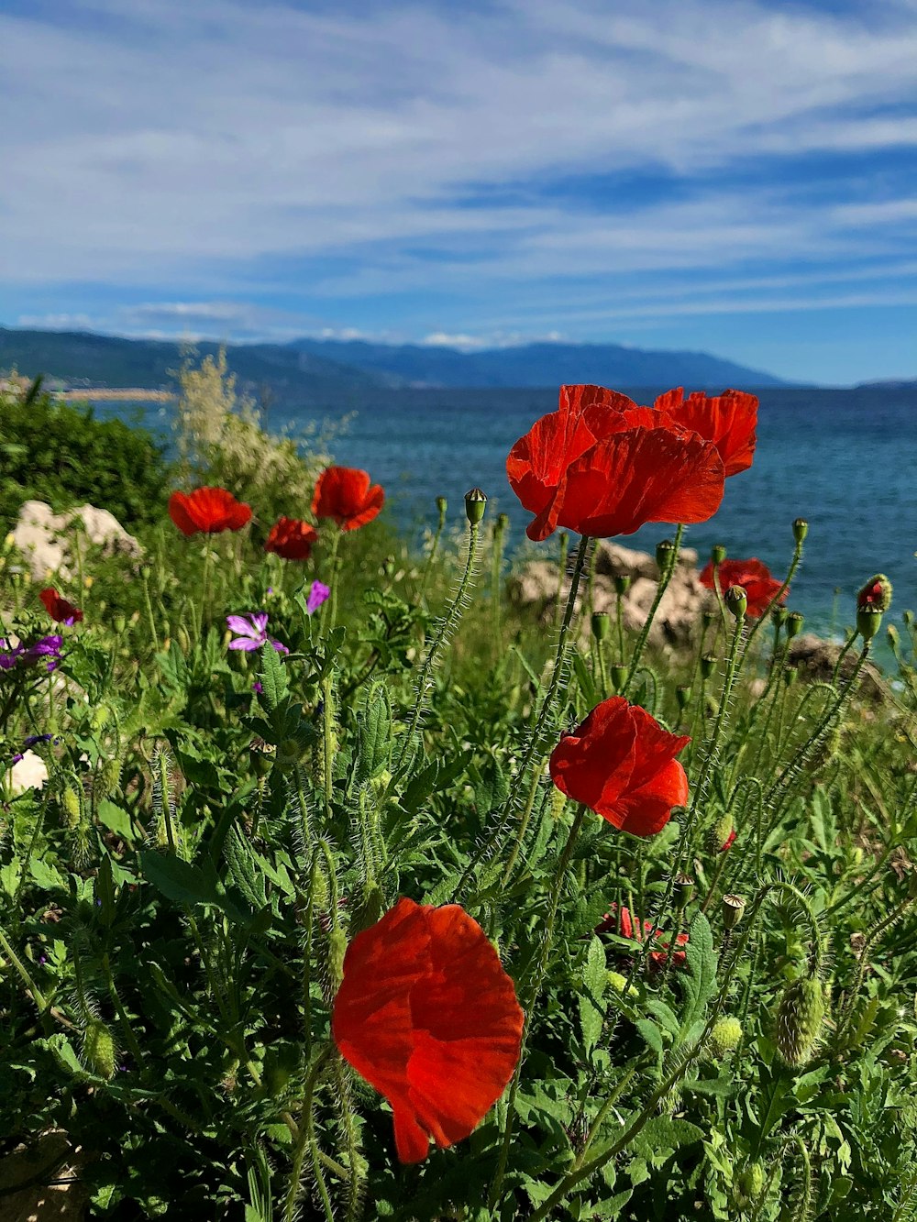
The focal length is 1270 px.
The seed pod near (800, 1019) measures 0.6 inches across.
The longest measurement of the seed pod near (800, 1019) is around 1.2 inches.
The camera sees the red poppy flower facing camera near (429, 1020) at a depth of 14.3 inches.
